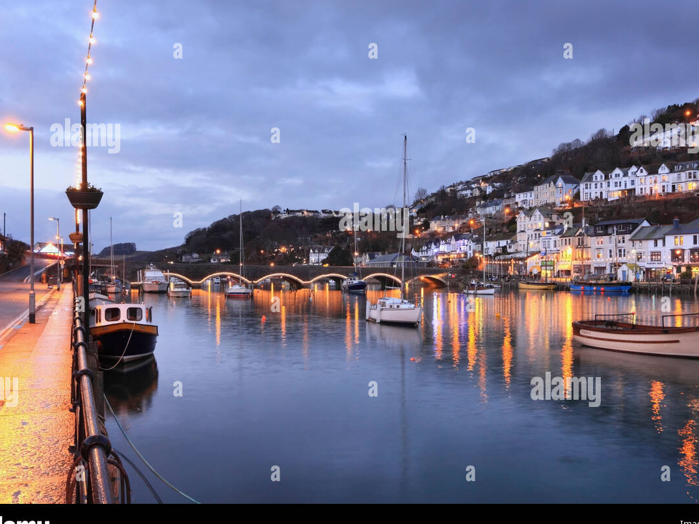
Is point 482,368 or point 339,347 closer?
point 482,368

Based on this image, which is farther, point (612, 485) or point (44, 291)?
point (44, 291)

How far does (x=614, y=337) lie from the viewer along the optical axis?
31.5 meters

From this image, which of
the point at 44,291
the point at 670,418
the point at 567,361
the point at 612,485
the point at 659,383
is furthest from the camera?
the point at 44,291

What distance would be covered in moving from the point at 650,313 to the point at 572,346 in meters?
25.0

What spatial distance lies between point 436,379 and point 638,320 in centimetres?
3116

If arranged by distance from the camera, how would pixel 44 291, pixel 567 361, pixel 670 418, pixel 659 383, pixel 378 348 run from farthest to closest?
pixel 44 291 > pixel 378 348 > pixel 567 361 > pixel 659 383 > pixel 670 418

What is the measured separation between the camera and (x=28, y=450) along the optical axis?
27.5ft

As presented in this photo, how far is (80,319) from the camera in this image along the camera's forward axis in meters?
13.5

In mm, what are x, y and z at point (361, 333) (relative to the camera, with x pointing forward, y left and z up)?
(42996, -949, -5617)

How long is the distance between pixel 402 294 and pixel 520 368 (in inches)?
798

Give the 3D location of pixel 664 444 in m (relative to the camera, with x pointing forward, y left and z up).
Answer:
(16.17, -9.46, -5.47)

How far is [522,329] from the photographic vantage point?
43812 millimetres

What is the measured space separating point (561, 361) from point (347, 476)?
62.9ft

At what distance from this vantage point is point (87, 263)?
1170cm

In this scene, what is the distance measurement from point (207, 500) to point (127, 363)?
16841mm

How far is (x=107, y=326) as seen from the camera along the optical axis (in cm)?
2614

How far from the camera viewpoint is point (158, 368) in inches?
1131

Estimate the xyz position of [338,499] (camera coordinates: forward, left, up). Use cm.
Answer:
(1307, 25, -559)

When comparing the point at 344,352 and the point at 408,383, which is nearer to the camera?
the point at 408,383

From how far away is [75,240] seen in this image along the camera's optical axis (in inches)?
1170

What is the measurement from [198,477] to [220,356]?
19296mm

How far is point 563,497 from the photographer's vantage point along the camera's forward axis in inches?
509
